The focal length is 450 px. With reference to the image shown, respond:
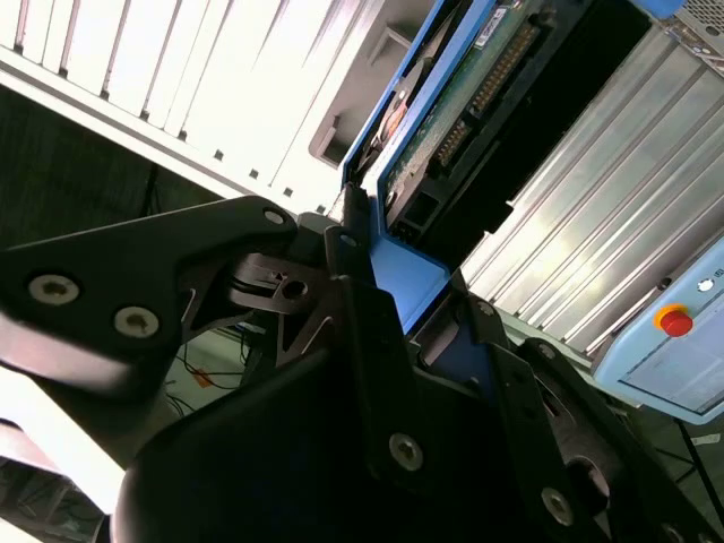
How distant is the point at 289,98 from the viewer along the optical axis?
1.419 feet

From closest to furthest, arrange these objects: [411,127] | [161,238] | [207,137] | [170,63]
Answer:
[161,238] → [411,127] → [170,63] → [207,137]

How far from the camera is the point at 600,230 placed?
498mm

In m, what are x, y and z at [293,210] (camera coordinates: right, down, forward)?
(-0.074, -0.063, 0.493)

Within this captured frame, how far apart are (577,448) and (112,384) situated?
0.325 feet

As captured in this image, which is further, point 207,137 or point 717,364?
point 717,364

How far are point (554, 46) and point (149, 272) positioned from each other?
0.102 meters

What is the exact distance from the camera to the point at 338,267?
0.339 feet

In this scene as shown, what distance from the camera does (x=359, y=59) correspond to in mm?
406

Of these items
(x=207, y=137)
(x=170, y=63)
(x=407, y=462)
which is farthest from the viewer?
(x=207, y=137)

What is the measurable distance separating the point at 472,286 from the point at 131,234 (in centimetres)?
49.1

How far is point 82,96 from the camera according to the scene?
43.3 cm

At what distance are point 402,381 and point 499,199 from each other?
67 millimetres

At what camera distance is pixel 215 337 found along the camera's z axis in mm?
1458

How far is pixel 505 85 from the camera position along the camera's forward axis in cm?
11.1

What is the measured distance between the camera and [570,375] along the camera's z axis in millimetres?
117

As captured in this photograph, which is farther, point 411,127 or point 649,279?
point 649,279

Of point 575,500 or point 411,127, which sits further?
point 411,127

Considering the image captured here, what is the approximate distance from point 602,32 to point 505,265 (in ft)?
1.444

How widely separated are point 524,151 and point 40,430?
0.118 m

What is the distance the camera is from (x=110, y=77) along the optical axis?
0.425 metres

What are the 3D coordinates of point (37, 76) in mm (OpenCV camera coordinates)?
(-309, -184, 424)

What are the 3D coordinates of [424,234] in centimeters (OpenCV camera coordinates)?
(1.9, -1.0, 13.1)
